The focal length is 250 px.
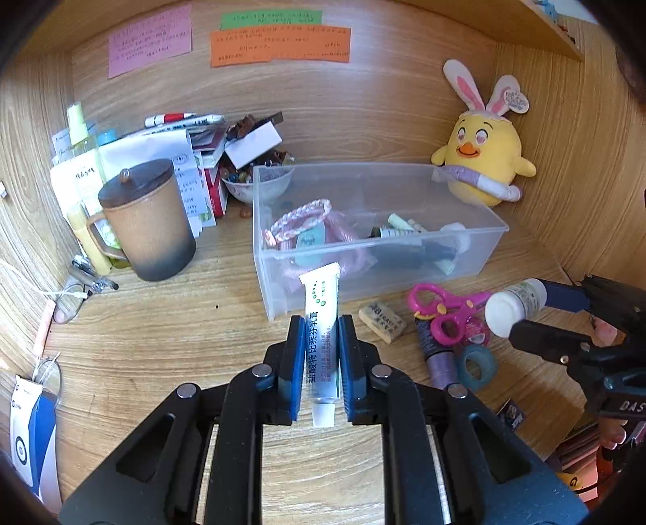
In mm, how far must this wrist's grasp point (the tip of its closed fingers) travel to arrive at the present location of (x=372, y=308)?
95

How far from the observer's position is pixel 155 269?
223 millimetres

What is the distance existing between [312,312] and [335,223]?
0.157m

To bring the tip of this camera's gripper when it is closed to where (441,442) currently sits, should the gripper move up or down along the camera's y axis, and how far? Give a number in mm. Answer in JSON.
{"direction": "down", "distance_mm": 21}

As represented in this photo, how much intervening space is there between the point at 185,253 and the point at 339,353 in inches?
8.64

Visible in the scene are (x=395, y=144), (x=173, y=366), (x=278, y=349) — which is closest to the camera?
(x=278, y=349)

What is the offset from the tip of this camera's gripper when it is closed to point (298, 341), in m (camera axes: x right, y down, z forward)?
(-0.010, -0.003, -0.035)

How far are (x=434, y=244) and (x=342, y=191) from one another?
0.160 metres

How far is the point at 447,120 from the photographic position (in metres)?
0.388

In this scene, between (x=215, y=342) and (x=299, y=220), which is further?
(x=299, y=220)

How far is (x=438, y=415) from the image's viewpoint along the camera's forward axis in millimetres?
61

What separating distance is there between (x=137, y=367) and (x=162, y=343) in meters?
0.036

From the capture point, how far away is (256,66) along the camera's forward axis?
0.890 feet

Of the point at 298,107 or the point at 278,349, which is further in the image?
the point at 298,107

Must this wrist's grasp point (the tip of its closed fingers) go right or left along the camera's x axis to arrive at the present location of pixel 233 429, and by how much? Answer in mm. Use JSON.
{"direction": "left", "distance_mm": 23}

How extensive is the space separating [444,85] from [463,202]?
10.34 inches

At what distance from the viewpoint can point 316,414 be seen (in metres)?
0.101

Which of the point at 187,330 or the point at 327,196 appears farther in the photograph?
the point at 327,196

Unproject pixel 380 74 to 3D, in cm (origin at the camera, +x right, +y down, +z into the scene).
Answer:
(9.4, -30.6, 31.5)

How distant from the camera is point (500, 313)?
0.383 feet

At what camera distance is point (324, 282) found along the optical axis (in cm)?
13.9

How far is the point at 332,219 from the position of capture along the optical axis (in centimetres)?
27.5

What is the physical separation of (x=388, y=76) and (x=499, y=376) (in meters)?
0.443

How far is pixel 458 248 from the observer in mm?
213

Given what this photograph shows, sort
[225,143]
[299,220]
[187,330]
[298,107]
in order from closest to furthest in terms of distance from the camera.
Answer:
[187,330]
[299,220]
[225,143]
[298,107]

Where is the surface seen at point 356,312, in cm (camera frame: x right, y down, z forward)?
(3.1, 4.7, 22.4)

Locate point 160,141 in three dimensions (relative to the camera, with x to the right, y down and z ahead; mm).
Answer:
(-170, -126, 197)
